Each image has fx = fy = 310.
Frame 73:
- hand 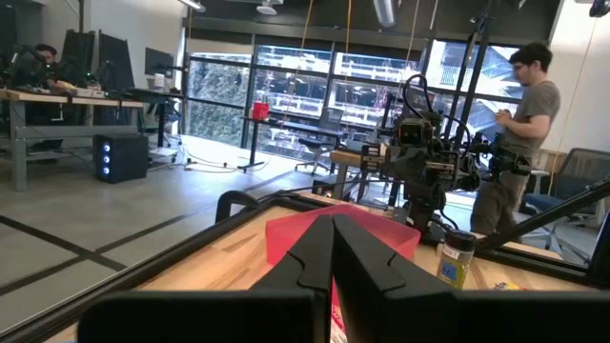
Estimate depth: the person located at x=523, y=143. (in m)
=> About 1.86 meters.
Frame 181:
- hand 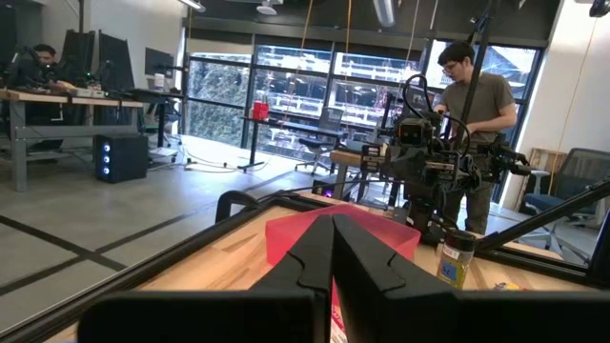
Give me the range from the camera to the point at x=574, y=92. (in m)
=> About 3.53 meters.
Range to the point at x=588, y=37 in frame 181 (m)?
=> About 3.45 meters.
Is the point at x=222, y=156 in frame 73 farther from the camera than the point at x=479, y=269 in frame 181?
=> Yes.
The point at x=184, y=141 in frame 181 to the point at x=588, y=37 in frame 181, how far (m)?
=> About 5.63 meters.
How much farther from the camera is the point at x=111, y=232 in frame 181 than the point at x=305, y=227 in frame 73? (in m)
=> 1.62 meters.
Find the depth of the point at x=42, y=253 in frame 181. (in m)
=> About 1.85 meters.
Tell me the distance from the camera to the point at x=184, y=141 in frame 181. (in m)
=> About 5.23 meters.
